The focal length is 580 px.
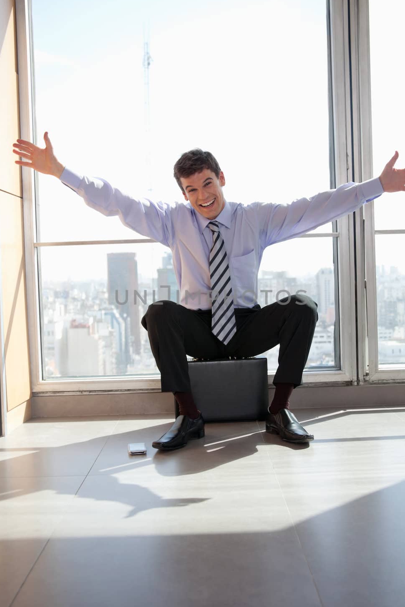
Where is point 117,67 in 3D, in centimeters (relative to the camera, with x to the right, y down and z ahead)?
(-45, -125, 306)

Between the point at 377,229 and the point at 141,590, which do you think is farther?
the point at 377,229

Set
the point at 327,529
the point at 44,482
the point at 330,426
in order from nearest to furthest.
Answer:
the point at 327,529, the point at 44,482, the point at 330,426

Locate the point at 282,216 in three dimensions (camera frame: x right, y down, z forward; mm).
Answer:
(380, -413, 2744)

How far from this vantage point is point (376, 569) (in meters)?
1.26

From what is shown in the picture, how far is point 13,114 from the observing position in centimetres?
290

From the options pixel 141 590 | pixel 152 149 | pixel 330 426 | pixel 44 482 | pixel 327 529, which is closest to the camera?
pixel 141 590

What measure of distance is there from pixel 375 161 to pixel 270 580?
7.76 ft

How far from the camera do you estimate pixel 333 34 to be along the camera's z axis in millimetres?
3014

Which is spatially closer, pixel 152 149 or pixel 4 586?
pixel 4 586

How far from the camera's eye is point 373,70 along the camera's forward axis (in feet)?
9.91

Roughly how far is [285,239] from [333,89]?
89cm

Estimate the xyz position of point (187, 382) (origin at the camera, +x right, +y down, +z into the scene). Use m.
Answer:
(-0.06, 0.34, 2.49)

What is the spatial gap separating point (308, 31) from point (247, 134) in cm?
64

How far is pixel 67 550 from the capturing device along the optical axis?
1420mm

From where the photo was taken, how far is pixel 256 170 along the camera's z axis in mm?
3073

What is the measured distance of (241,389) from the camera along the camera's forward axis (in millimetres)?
2676

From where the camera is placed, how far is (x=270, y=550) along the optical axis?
54.0 inches

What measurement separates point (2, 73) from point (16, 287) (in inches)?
40.5

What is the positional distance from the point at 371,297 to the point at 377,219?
418mm

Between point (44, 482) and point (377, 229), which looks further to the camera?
point (377, 229)

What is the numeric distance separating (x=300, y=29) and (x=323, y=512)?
99.3 inches

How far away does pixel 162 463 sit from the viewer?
2.13 m
